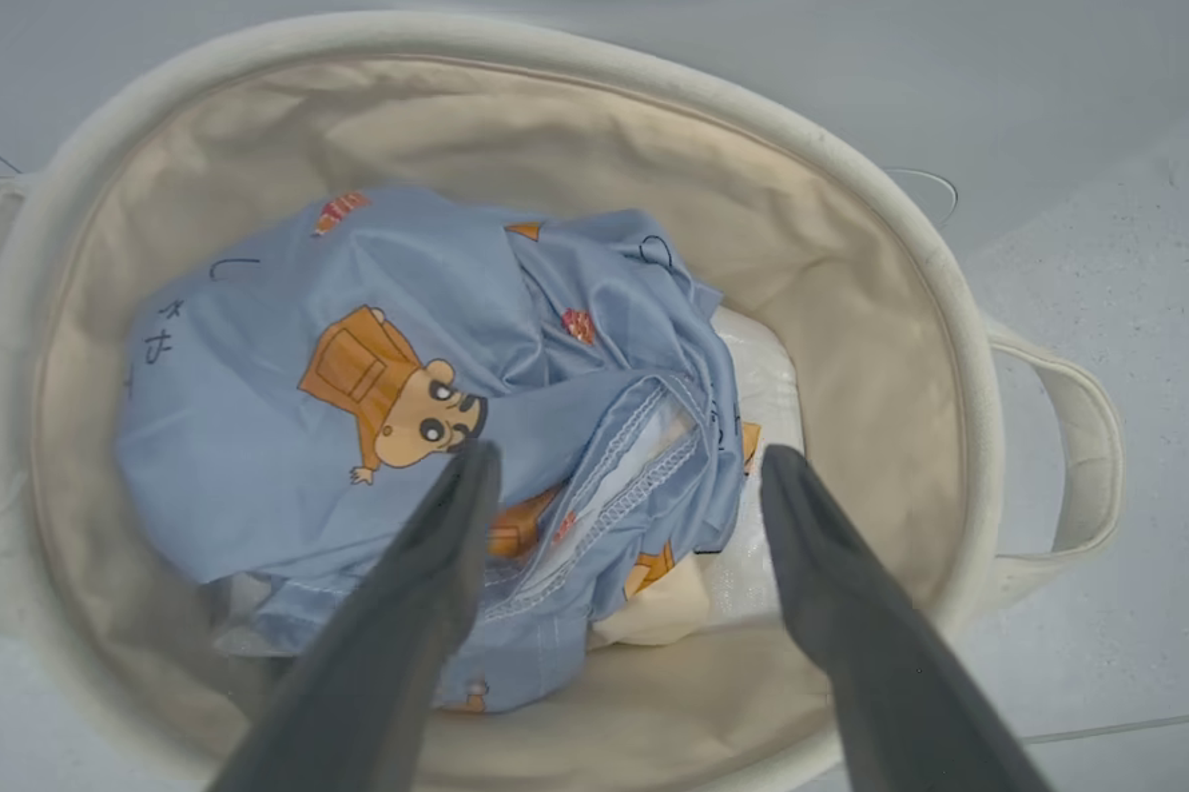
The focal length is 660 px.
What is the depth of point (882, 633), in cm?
7.3
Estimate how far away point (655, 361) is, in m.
0.23
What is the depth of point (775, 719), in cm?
21.3
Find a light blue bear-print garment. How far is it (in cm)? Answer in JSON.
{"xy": [416, 323], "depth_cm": 17.8}
